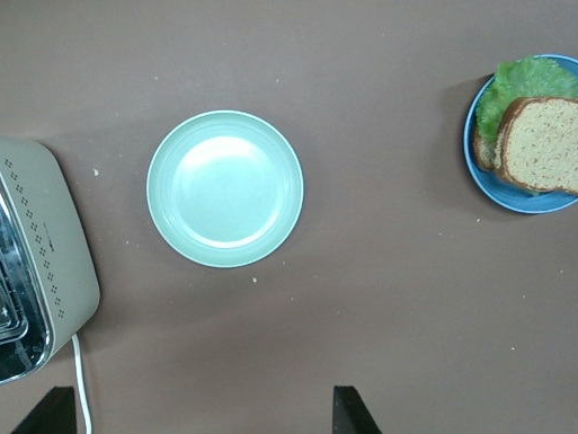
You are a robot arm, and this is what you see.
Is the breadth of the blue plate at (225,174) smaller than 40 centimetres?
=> Yes
